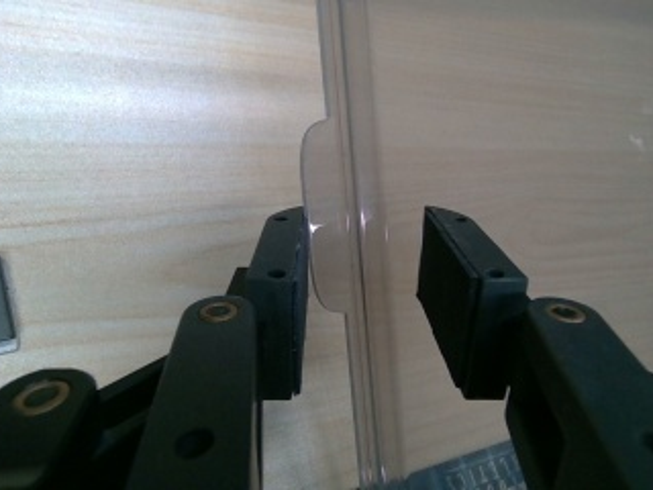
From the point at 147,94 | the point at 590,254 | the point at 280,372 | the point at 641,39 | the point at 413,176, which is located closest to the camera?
the point at 280,372

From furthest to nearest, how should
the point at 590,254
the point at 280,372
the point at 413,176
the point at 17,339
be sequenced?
the point at 590,254 > the point at 413,176 > the point at 17,339 > the point at 280,372

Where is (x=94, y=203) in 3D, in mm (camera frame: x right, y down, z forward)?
(-62, -11, 119)

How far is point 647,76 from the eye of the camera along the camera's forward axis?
8.50 inches

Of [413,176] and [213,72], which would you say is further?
[413,176]

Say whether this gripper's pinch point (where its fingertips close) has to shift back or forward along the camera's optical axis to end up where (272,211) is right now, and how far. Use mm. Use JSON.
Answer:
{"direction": "forward", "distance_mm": 24}

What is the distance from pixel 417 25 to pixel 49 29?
12.1 centimetres

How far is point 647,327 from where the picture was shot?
0.193 m

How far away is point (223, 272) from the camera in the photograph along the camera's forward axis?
13.0cm

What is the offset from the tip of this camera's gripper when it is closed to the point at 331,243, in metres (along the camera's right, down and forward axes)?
(-0.011, -0.008, 0.024)

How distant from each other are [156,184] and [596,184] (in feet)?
0.590

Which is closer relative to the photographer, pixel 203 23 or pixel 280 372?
pixel 280 372

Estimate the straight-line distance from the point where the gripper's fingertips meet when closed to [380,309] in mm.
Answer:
31

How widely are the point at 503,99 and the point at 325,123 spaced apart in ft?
0.268

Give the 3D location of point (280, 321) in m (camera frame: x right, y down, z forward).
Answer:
(-0.008, 0.014, 0.080)

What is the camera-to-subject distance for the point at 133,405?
0.216ft

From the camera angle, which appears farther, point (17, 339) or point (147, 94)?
point (147, 94)

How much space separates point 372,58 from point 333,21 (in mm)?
18

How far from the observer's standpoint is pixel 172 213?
0.127m

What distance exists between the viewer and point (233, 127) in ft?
0.448

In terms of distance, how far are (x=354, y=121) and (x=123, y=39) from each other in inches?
2.88

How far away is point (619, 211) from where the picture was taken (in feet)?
0.638

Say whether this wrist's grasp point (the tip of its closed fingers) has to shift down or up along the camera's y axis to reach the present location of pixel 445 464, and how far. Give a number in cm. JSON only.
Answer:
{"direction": "down", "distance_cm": 6.8}

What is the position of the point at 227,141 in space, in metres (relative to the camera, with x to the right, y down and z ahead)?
(-0.030, -0.031, 0.135)

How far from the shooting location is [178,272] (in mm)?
125

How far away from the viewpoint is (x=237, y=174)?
13.5 cm
